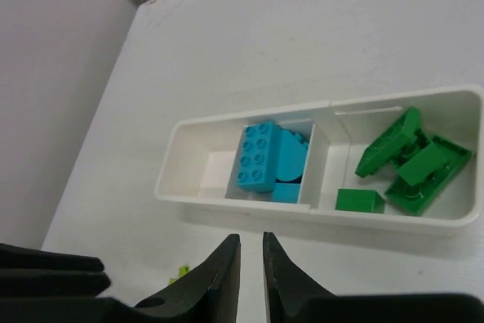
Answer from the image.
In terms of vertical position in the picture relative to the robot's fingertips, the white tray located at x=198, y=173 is further up.
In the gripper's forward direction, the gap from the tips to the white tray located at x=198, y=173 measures 206 mm.
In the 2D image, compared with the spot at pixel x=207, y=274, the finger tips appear higher.
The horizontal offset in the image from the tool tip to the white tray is 75 mm to the left.
